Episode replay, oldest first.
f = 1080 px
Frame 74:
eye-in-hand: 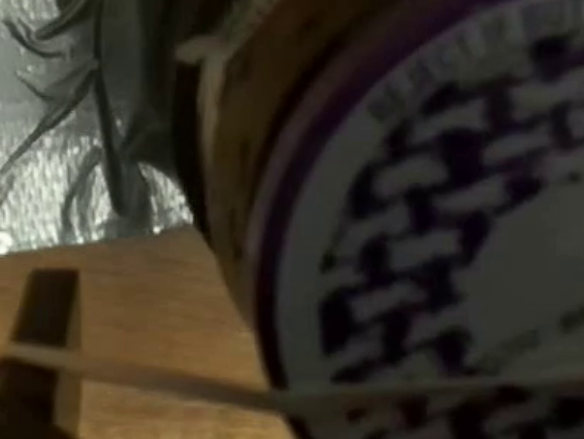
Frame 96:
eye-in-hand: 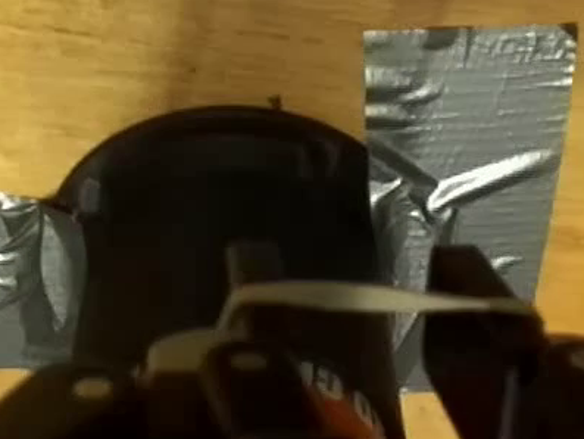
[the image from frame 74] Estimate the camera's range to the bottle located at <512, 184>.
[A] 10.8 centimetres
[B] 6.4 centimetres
A
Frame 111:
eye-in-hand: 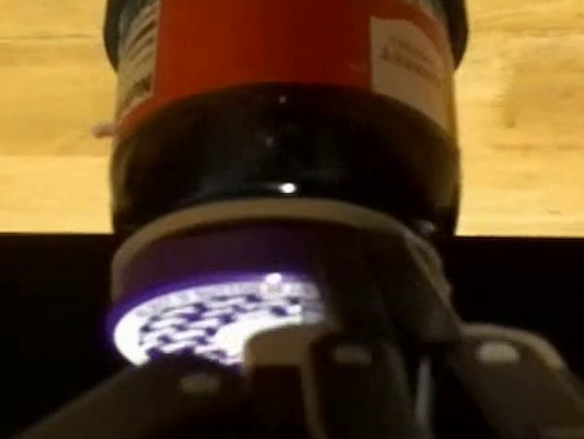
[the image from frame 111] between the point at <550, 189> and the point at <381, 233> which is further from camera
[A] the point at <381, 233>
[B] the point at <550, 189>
B
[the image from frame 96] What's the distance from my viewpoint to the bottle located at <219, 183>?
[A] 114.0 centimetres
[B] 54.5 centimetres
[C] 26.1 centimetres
C
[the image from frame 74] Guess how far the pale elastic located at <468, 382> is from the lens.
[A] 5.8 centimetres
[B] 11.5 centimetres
B
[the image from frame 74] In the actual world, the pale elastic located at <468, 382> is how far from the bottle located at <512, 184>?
2.2 centimetres.
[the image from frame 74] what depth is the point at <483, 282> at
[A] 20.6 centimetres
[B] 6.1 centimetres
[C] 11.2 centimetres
C
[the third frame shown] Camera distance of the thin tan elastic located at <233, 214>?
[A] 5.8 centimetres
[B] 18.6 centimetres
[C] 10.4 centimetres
B
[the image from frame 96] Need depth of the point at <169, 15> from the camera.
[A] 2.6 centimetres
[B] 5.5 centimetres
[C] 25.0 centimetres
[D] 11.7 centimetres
C
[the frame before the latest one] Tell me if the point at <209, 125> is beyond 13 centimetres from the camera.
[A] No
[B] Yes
B
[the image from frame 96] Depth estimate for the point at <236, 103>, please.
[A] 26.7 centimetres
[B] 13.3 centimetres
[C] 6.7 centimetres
A
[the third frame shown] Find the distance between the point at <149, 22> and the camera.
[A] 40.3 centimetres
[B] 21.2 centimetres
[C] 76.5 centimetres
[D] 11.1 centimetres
B
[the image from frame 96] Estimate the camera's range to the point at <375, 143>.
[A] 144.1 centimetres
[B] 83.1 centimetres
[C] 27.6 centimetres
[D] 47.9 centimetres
C
